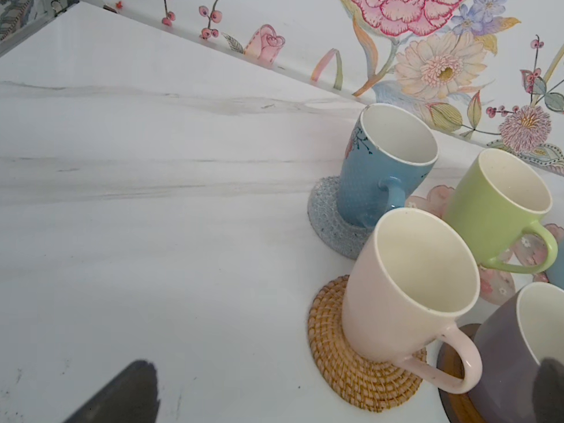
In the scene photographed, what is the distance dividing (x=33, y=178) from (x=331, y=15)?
401 millimetres

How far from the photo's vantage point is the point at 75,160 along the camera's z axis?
38.2 centimetres

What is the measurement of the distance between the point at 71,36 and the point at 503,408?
56.6cm

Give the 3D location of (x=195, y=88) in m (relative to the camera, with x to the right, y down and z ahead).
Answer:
(-0.102, -0.144, 0.488)

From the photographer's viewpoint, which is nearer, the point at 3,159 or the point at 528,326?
the point at 528,326

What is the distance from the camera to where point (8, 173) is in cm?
35.8

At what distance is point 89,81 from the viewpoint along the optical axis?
1.467 ft

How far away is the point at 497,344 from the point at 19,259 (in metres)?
0.35

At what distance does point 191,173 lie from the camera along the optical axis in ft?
1.33

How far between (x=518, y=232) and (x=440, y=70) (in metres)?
0.30

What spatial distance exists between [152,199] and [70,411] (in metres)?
0.16

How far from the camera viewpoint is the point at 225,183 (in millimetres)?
407

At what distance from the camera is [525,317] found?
0.30 metres

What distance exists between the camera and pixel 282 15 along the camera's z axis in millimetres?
548

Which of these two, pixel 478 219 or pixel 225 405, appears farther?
pixel 478 219

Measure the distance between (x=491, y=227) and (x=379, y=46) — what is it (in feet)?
1.04

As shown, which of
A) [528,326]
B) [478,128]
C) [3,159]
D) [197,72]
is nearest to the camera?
[528,326]

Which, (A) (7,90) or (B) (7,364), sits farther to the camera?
(A) (7,90)

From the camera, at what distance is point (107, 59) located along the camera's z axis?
478 mm

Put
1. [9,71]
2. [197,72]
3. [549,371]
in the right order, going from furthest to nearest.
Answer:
[197,72] > [9,71] > [549,371]

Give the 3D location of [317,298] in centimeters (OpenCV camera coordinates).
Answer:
(3.4, 6.8, 34.9)

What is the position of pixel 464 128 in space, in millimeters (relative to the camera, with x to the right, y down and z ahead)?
(315, -133, 617)

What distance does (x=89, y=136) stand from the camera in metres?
0.40
